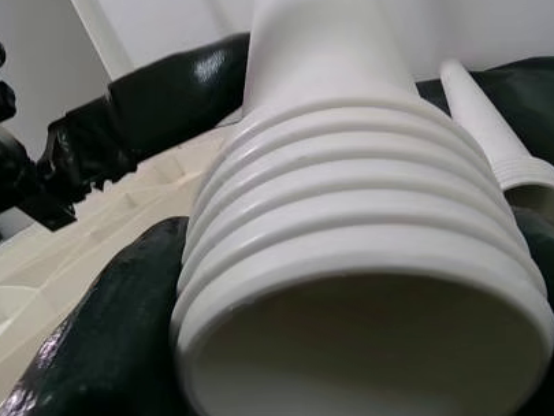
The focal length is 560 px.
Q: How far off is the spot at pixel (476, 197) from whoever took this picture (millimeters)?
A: roughly 61 millimeters
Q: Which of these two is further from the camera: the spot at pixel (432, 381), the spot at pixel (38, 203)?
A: the spot at pixel (38, 203)
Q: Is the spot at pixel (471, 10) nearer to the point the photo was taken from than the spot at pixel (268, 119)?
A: no
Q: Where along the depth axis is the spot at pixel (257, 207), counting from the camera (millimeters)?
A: roughly 60 millimeters
